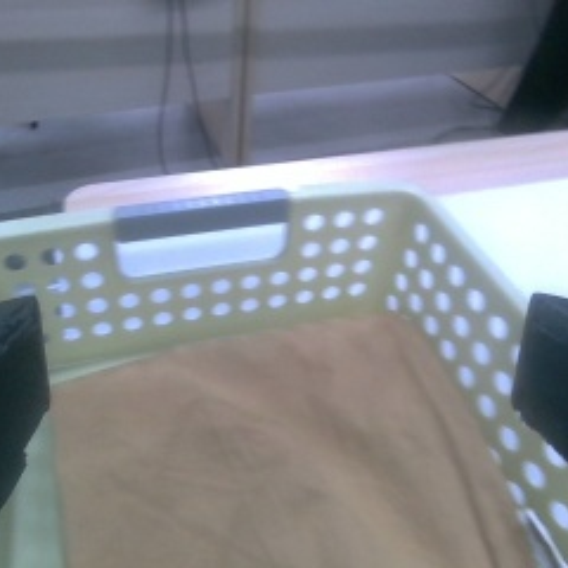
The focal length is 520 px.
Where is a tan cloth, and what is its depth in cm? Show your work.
Pixel: (278, 448)
Endpoints: (57, 454), (480, 439)
Span in pixels = sqrt((480 - 57)^2 + (454 - 439)^2) = 423 px
Physical span ≈ 16.7 cm
Depth = focal length * physical span / span in pixels = 520 * 16.7 / 423 = 20.5 cm
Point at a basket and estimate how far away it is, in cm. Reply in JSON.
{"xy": [162, 275], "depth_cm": 24.1}
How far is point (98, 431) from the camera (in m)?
0.21
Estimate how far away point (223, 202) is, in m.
0.23
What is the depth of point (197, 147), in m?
1.51
